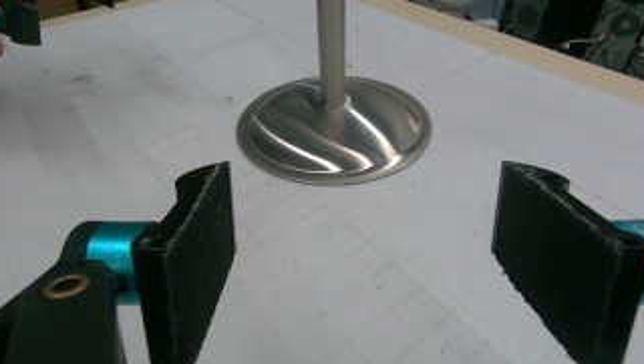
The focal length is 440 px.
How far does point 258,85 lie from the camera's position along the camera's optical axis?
1.291 ft

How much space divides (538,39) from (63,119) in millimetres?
1584

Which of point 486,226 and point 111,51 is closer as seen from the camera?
point 486,226

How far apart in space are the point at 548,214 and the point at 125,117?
349 mm

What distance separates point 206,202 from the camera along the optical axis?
0.082m

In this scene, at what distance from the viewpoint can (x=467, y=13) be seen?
7.546ft

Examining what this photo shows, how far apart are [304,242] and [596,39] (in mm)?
1634

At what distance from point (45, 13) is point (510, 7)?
175.0 cm

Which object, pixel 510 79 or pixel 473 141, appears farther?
pixel 510 79

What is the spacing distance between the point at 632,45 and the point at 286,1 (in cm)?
143.7

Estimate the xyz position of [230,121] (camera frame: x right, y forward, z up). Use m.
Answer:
(-0.073, 0.348, 0.048)

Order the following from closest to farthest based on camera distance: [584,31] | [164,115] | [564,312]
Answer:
[564,312] < [164,115] < [584,31]

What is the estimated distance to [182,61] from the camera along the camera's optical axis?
1.439 ft

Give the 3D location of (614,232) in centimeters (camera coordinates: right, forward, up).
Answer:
(4.7, 7.0, -0.8)

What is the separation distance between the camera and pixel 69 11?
1.699 metres

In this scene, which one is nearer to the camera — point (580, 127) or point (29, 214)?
point (29, 214)

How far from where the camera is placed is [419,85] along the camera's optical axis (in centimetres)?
38.1

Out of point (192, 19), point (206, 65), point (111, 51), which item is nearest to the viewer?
point (206, 65)

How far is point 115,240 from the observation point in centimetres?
7.4

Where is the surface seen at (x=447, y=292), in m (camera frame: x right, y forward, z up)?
(0.062, 0.217, -0.055)

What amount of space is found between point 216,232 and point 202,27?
477 millimetres

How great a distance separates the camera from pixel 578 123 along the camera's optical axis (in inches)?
12.80

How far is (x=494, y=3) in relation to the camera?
2400 millimetres
